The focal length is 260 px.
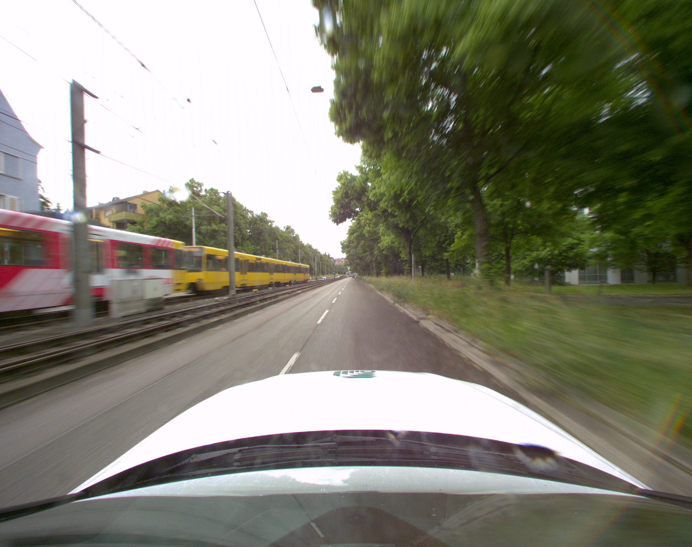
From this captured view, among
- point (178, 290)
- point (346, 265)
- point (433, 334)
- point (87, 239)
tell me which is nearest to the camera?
point (433, 334)

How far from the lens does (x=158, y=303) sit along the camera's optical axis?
11286mm

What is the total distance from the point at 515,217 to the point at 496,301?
43.1ft

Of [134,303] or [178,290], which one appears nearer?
[134,303]

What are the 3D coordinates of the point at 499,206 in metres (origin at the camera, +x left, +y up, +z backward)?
(-9.02, 3.92, -15.70)

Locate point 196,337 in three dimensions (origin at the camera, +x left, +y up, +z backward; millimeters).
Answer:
(3819, -1604, -6395)

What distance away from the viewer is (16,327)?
751cm

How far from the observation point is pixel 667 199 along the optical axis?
997 centimetres

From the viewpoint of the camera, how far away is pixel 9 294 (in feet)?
25.1

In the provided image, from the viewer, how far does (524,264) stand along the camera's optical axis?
26536 mm

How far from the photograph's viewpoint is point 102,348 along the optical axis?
517 cm

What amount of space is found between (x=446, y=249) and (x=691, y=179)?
17.1 meters

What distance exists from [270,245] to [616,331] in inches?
2609

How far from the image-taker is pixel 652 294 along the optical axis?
14.4 m

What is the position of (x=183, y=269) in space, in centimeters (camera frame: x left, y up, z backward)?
(981, 11, -1521)

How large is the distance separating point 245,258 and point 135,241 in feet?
38.0

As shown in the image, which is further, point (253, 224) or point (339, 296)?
point (253, 224)

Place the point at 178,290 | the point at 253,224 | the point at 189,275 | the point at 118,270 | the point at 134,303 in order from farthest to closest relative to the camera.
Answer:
1. the point at 253,224
2. the point at 189,275
3. the point at 178,290
4. the point at 118,270
5. the point at 134,303

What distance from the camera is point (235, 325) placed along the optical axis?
7.88 metres

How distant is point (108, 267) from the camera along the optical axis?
1065cm

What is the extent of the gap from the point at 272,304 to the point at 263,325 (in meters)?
5.47

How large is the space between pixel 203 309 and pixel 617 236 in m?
25.8

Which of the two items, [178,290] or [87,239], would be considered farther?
[178,290]
